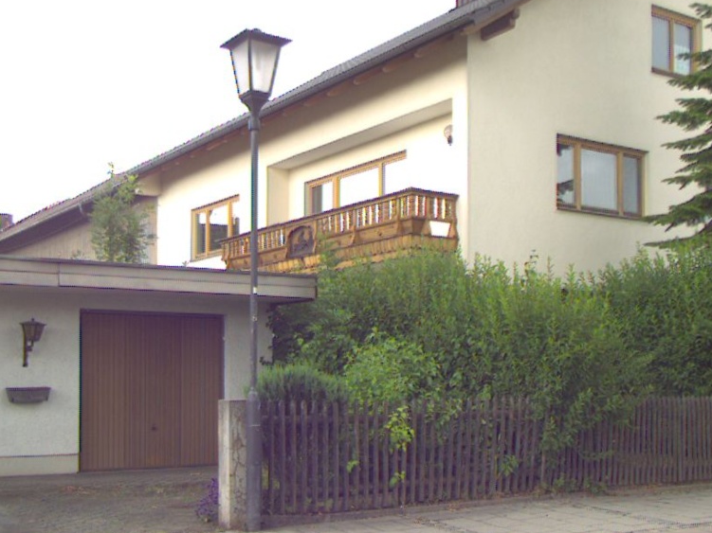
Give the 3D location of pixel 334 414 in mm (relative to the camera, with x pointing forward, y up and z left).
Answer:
(8803, -1344, 204)

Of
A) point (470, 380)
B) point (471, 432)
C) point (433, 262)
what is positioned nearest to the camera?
point (471, 432)

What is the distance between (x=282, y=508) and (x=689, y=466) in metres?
5.90

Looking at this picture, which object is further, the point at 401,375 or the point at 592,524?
the point at 401,375

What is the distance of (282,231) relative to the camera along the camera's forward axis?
61.1 ft

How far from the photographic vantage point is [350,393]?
9.49 meters

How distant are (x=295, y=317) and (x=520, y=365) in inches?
207

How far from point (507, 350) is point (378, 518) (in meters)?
2.96

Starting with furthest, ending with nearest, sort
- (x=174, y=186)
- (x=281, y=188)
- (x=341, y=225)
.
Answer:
(x=174, y=186)
(x=281, y=188)
(x=341, y=225)

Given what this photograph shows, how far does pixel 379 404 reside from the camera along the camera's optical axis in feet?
30.0

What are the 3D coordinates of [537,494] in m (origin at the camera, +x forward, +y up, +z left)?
(9.94, -2.32, -1.90)

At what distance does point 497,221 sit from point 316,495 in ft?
29.3

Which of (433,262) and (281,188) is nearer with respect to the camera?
(433,262)

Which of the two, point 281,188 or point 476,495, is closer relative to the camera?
point 476,495

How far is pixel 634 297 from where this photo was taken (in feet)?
47.9

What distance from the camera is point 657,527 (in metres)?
8.26

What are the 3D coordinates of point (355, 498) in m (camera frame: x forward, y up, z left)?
(8.81, -2.13, 0.01)

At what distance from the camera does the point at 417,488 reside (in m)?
9.35

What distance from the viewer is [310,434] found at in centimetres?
885

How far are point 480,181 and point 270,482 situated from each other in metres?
9.07

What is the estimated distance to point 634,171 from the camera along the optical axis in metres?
19.0

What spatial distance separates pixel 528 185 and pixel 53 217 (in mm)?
20793

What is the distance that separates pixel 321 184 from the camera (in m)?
22.4
